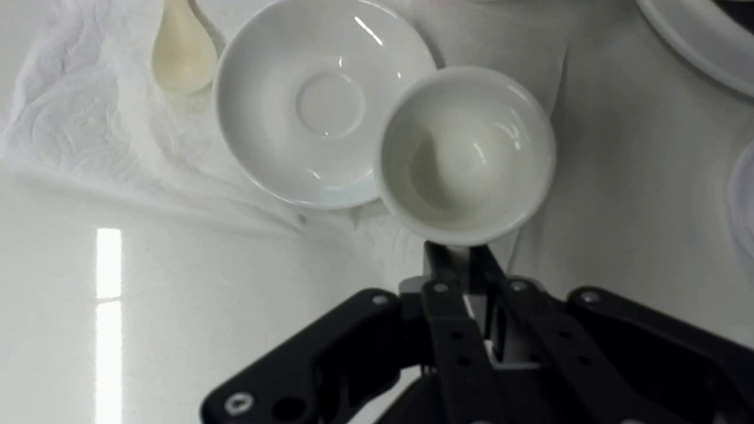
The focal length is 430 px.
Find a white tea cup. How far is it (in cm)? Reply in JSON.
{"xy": [465, 155], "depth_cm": 18.9}
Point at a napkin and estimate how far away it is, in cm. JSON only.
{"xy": [89, 118], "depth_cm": 23.6}
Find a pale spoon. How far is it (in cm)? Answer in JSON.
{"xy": [184, 58], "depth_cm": 23.7}
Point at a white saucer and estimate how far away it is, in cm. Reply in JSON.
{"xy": [330, 105], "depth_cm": 23.6}
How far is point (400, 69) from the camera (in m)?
0.236
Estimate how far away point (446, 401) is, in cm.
7.6
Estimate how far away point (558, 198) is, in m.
0.243
